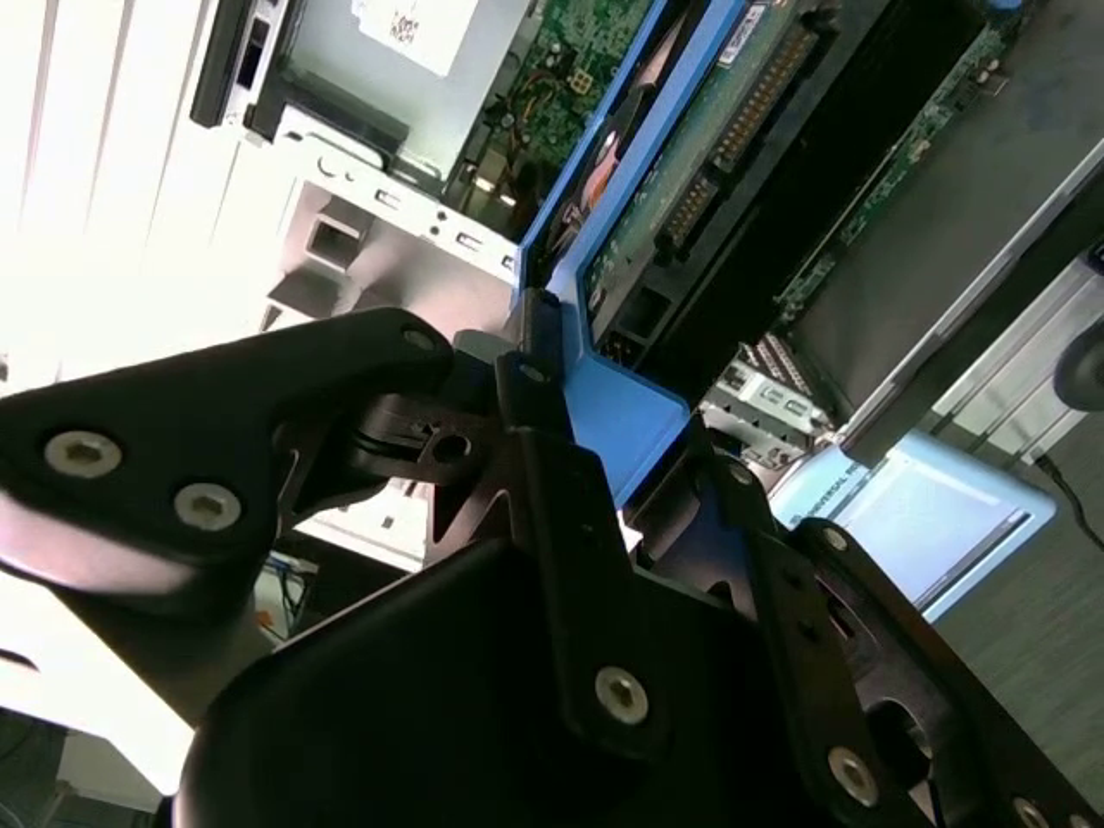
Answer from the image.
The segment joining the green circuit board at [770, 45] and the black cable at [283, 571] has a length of 1.60m.
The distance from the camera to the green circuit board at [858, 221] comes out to 0.45m.
